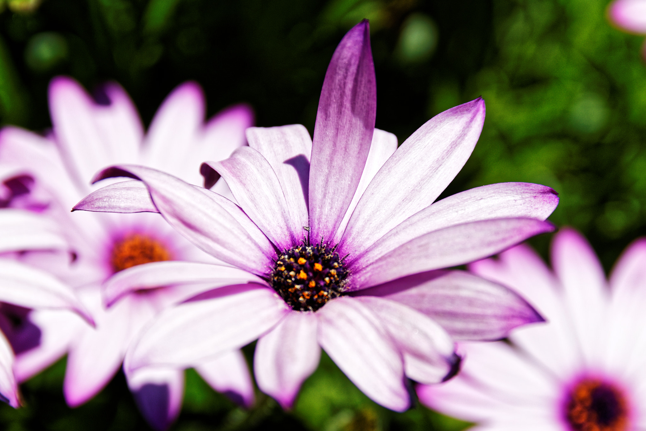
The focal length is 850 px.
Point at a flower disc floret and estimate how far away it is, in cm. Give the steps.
Position in the image: (308, 276)
Opposite edges: (271, 282), (347, 269)
Size in pixels = √((347 − 271)² + (282 − 269)²) = 77 px
Physical size ≈ 1.1 cm
Distance from the camera = focal length × physical size / size in pixels = 850 × 1.1 / 77 = 12.1 cm
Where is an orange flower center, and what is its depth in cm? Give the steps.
Position in the image: (137, 252)
Opposite edges: (110, 256), (165, 248)
Size in pixels = √((165 − 110)² + (256 − 248)²) = 56 px
Physical size ≈ 1.1 cm
Distance from the camera = focal length × physical size / size in pixels = 850 × 1.1 / 56 = 16.7 cm
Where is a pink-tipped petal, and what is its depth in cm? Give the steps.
Position in the image: (342, 132)
Opposite edges: (323, 237), (364, 20)
Size in pixels = √((364 − 323)² + (237 − 20)²) = 221 px
Physical size ≈ 2.9 cm
Distance from the camera = focal length × physical size / size in pixels = 850 × 2.9 / 221 = 11.2 cm
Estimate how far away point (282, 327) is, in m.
0.106
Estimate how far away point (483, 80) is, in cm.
24.2
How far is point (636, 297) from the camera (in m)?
0.188
